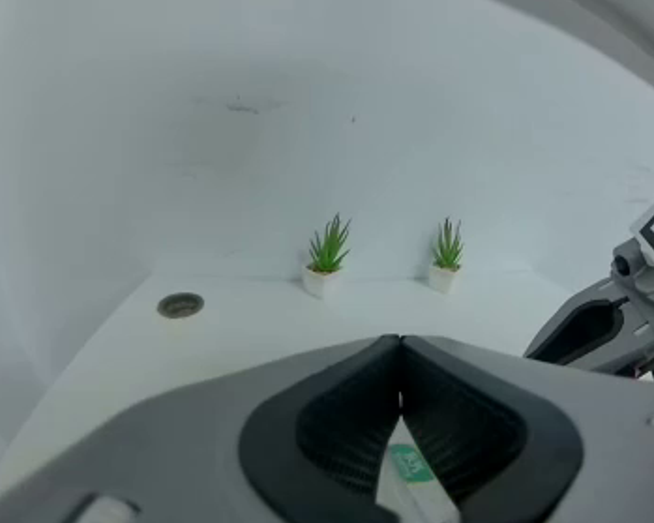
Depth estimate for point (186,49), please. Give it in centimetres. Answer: 36.4 centimetres
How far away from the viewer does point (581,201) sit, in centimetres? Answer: 50.6 centimetres
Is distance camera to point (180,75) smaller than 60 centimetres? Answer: Yes
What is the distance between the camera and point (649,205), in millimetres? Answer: 536 millimetres
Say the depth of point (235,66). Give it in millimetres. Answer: 379 millimetres
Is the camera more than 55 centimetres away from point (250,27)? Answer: No
